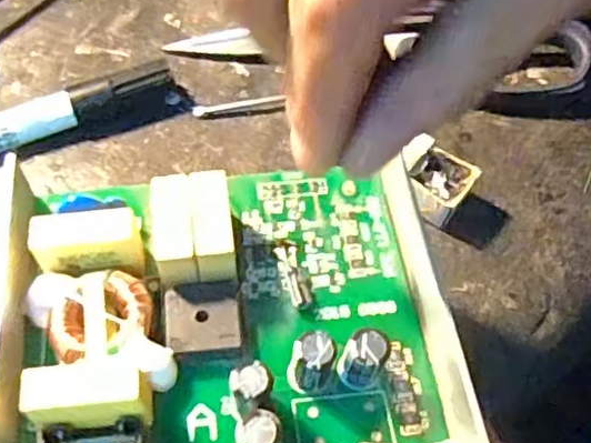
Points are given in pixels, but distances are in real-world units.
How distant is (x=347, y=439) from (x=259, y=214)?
2.74 inches

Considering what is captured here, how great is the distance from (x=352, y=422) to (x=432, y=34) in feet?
0.299

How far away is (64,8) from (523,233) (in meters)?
0.235

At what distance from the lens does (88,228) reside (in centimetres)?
16.6

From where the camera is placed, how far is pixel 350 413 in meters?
0.162

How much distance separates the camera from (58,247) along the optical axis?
163 mm

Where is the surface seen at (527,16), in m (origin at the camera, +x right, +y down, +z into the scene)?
(0.046, -0.041, 0.137)

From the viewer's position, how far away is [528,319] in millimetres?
245

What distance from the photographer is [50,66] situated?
0.300 m

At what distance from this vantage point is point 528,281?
0.250 m

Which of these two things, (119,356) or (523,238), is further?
(523,238)

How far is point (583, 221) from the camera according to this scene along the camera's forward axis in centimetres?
26.3

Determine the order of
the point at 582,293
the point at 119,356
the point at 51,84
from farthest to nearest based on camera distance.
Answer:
the point at 51,84 > the point at 582,293 > the point at 119,356

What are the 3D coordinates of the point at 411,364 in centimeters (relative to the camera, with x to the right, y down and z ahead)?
(3.0, 3.7, 17.0)

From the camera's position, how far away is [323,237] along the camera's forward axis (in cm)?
19.1

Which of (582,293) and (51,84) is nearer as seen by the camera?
(582,293)

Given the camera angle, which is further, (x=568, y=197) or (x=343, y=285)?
(x=568, y=197)

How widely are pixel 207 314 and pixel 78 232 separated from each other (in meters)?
0.039

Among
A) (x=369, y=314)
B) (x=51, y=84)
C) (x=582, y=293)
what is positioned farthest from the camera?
(x=51, y=84)

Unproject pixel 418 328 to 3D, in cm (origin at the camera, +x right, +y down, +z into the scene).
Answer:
(3.2, 2.9, 17.6)

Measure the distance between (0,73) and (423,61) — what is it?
0.228m

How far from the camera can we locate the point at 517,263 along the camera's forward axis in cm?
25.3
